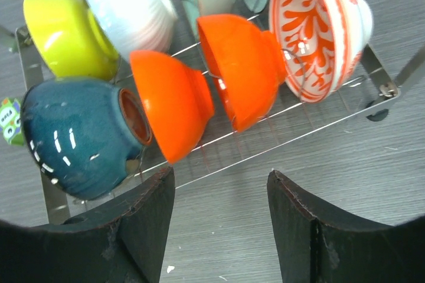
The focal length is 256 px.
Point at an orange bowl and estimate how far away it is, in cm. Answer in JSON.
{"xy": [167, 100], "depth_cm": 20.3}
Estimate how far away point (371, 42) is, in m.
0.307
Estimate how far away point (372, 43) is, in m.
0.306
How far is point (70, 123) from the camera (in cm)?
19.6
